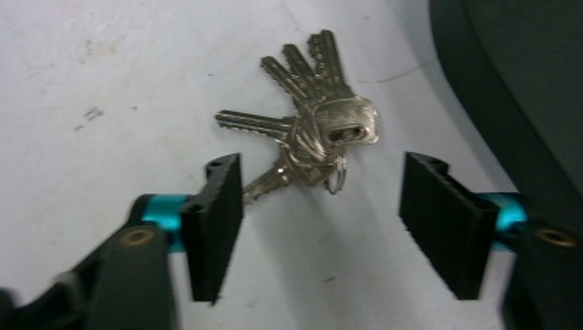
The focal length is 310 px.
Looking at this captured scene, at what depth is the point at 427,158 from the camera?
87 millimetres

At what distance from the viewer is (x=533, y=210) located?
0.072 metres

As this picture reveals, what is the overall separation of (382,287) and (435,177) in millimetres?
59

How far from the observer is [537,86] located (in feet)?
0.374

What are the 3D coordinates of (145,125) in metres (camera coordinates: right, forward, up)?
(-0.065, 0.138, 0.018)

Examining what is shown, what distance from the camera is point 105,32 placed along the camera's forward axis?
0.146 m

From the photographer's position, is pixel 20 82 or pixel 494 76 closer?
pixel 494 76

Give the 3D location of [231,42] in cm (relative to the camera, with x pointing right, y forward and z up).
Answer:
(-2.6, 13.5, 5.3)

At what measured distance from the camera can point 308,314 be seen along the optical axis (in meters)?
0.121

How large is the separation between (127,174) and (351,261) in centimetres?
10.3

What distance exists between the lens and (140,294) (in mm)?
52

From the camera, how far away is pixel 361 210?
0.398 feet

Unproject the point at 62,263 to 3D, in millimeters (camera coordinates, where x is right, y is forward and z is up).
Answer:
(-103, 139, -44)

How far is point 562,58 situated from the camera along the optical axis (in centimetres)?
11.4

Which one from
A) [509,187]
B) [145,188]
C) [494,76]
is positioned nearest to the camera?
[494,76]

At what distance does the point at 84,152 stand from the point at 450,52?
0.159 m

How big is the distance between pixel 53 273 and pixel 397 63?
6.85 inches

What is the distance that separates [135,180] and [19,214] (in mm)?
62

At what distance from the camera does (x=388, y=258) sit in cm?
11.8

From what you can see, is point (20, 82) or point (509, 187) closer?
point (509, 187)

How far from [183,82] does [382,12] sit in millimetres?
89

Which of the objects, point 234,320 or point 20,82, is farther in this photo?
point 20,82

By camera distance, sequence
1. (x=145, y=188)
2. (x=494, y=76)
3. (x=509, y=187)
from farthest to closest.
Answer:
(x=145, y=188), (x=509, y=187), (x=494, y=76)
